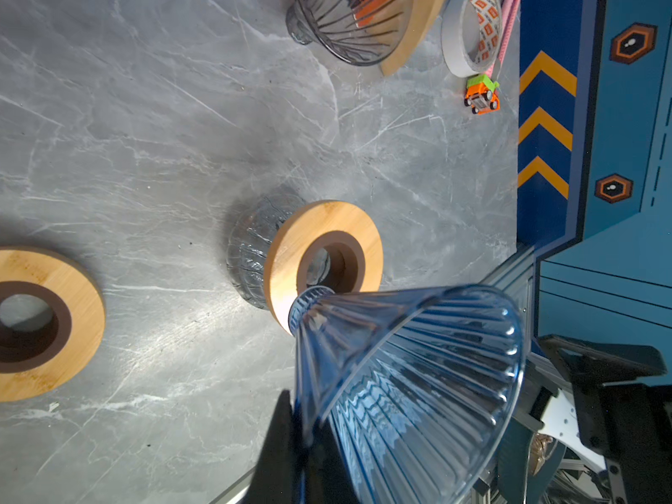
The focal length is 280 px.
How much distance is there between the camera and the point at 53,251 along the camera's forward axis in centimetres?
18.3

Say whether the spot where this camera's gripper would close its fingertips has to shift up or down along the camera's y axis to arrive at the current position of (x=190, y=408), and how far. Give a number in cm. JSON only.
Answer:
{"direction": "down", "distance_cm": 10.0}

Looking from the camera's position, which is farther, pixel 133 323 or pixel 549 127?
pixel 549 127

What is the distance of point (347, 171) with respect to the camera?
0.330 meters

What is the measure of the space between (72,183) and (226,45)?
0.160 m

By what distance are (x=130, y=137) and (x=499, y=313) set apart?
0.835 ft

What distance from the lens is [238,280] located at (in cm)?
27.2

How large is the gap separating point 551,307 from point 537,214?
206 mm

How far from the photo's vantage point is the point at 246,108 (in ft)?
0.809

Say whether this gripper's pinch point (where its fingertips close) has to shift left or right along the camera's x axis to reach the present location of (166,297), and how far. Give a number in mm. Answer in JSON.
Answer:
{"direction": "left", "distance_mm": 140}

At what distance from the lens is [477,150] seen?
47.1 centimetres

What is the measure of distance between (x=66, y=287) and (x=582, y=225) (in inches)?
29.82

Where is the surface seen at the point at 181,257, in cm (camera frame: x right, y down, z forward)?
(-14.0, 0.5, 23.8)

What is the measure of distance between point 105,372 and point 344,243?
8.97 inches

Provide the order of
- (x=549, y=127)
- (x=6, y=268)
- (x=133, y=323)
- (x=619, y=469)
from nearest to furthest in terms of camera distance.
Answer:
(x=6, y=268) < (x=133, y=323) < (x=619, y=469) < (x=549, y=127)

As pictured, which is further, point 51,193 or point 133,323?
point 133,323

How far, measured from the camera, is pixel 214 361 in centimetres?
27.8

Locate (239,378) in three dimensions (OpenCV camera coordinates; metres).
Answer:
(-0.107, 0.130, 0.300)

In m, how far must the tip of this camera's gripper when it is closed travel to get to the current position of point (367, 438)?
0.050

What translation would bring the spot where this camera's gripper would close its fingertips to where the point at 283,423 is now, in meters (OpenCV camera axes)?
(-0.001, -0.006, -0.018)

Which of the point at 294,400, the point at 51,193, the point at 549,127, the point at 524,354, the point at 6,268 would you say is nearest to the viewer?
the point at 294,400

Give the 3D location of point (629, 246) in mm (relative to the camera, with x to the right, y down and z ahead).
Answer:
(488, -9, 549)

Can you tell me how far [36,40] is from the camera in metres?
0.157

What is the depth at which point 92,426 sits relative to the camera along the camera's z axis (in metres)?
0.222

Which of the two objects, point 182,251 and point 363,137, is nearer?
point 182,251

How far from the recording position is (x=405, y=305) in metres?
0.079

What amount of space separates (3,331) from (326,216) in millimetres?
239
